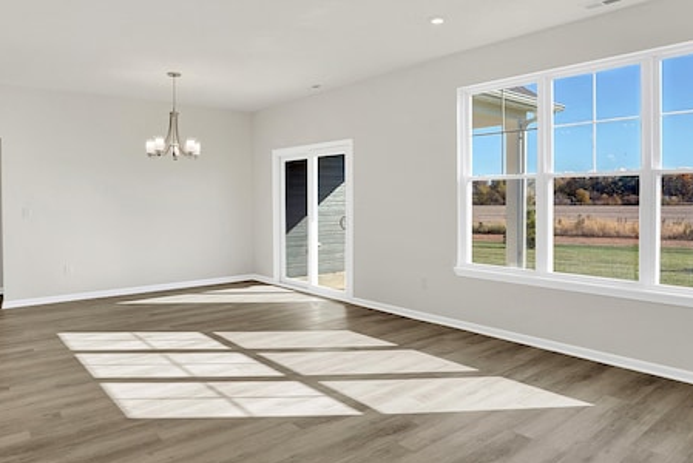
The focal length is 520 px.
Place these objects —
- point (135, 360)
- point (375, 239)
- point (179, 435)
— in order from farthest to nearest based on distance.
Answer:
point (375, 239) > point (135, 360) > point (179, 435)

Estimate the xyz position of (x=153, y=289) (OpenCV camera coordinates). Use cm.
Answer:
(-277, 83, 769)

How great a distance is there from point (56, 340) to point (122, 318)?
89cm

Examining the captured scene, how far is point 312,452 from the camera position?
9.17 ft

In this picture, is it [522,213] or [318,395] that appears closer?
[318,395]

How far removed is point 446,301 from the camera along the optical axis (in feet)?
17.6

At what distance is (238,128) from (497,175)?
4803mm

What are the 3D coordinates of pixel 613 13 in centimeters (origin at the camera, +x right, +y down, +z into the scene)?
(207, -169, 393)

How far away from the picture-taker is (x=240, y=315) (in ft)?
19.7

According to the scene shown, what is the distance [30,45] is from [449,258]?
4398 millimetres

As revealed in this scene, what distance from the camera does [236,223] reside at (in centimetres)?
848

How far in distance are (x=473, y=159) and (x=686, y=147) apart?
1.91m

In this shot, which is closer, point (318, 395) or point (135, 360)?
point (318, 395)

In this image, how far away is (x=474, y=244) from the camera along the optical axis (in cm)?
519

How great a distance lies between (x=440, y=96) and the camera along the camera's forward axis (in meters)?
5.29

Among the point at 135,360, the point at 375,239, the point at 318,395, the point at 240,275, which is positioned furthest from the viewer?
the point at 240,275

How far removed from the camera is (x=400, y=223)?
5847mm

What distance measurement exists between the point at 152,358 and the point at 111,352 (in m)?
0.46

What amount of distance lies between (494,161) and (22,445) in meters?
4.20

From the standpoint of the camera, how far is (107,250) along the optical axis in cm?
733

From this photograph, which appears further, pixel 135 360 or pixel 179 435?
pixel 135 360

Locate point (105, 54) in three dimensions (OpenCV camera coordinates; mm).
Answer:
(-2324, -1713, 5131)

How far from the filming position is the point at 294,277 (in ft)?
25.9
